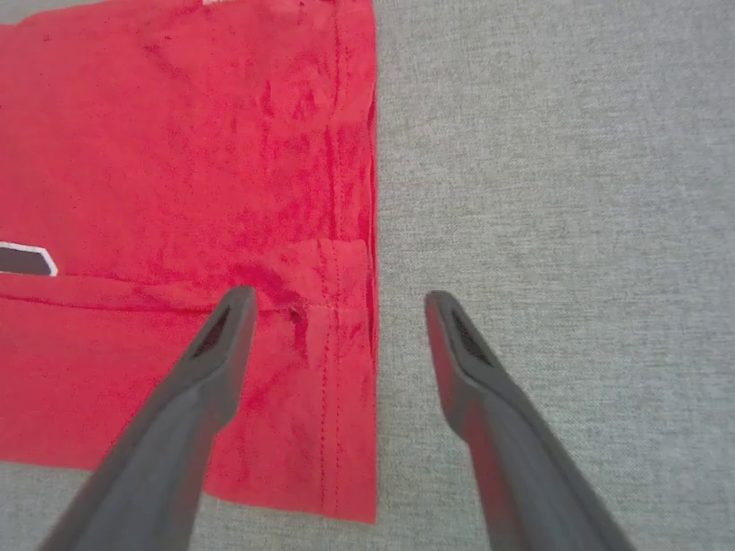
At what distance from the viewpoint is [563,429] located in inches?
5.93

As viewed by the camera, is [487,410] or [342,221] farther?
[342,221]

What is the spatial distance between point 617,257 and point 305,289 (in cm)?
10.8

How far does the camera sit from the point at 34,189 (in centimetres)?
19.8

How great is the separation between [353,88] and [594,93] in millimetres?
93

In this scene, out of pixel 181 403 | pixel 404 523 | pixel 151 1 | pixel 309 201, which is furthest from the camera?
pixel 151 1

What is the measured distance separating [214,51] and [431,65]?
0.338 ft

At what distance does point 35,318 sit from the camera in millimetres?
182

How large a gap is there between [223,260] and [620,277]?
0.144 m

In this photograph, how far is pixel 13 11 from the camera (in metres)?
0.247

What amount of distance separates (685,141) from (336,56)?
13.7 centimetres

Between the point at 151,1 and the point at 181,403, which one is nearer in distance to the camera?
the point at 181,403

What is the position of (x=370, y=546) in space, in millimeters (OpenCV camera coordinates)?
(1, 91, 151)

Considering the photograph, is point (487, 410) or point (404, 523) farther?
point (404, 523)

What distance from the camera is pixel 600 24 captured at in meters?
0.182

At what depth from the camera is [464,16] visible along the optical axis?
0.191 meters

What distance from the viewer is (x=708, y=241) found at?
0.158 meters

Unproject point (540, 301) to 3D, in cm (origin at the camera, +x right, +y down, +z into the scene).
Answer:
(5.9, 0.9, 15.9)

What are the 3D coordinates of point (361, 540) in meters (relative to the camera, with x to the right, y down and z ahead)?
(-0.002, 0.089, 0.152)

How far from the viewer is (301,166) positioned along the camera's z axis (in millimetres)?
179

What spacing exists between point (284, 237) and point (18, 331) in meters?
0.129

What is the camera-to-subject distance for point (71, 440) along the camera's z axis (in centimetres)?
16.9

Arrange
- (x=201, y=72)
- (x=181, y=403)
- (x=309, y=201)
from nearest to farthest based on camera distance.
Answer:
(x=181, y=403), (x=309, y=201), (x=201, y=72)
